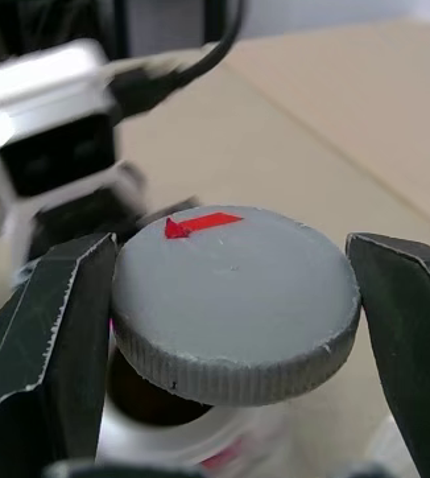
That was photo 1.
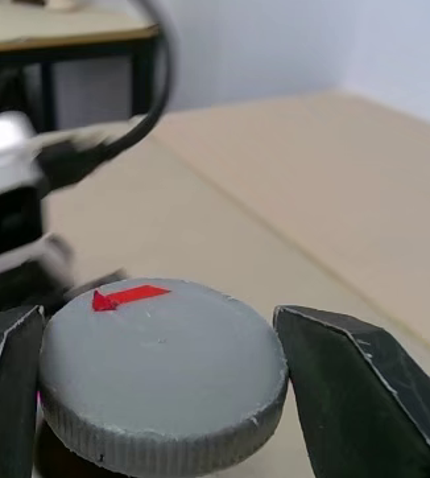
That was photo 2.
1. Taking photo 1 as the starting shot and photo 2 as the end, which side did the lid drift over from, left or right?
Right.
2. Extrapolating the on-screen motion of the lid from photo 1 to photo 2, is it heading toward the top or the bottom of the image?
The bottom.
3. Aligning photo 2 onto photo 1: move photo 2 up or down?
Up.
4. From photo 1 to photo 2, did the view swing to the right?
Yes.
